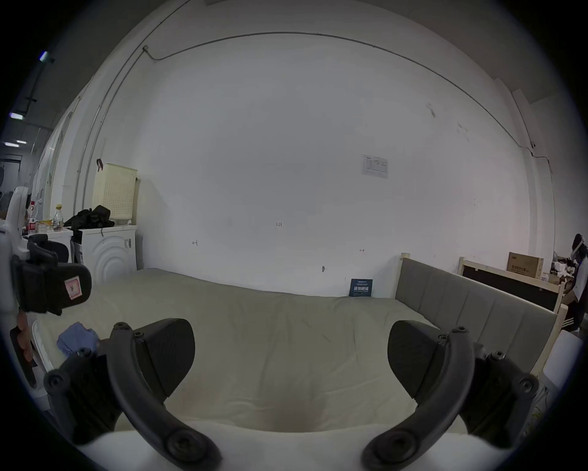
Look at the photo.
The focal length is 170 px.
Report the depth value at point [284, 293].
~1147 mm

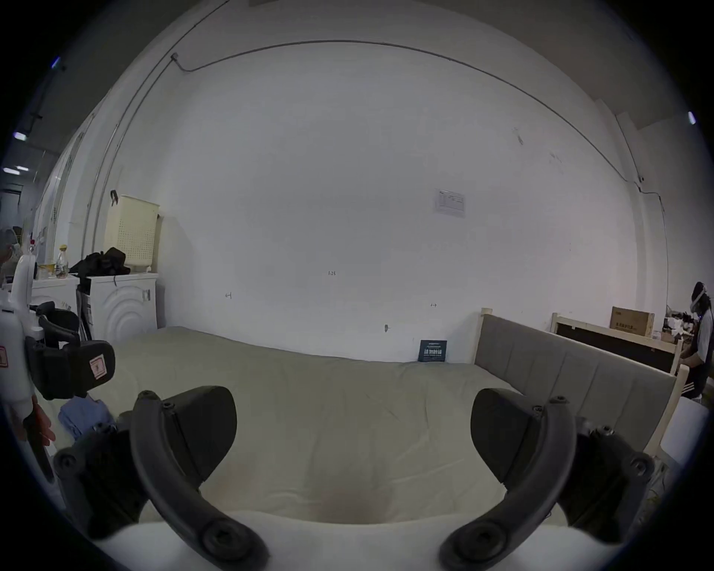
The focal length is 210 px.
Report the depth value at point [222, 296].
~1149 mm

